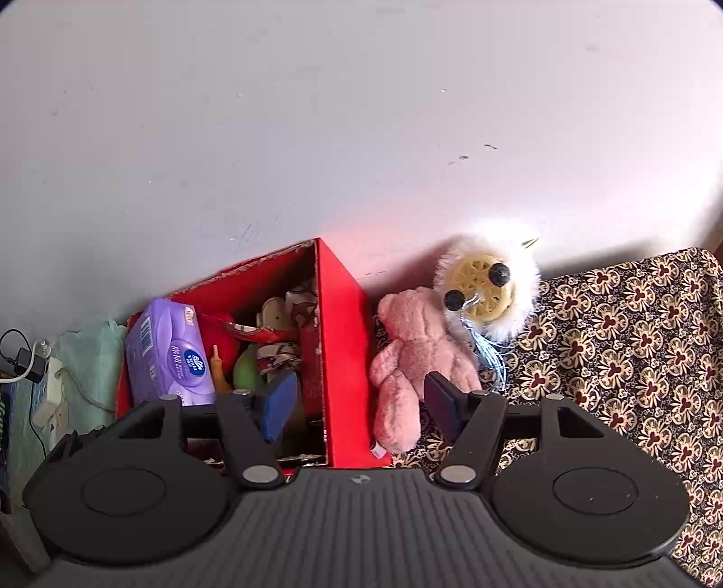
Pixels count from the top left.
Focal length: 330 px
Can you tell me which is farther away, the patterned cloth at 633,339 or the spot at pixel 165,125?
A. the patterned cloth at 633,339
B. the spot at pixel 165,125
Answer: A
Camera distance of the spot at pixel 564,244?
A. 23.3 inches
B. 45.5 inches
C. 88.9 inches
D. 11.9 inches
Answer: D
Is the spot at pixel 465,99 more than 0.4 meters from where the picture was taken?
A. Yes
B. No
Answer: B
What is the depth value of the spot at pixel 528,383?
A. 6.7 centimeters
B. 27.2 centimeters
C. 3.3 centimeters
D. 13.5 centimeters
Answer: B
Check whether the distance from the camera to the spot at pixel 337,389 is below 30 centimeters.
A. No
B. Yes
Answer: B
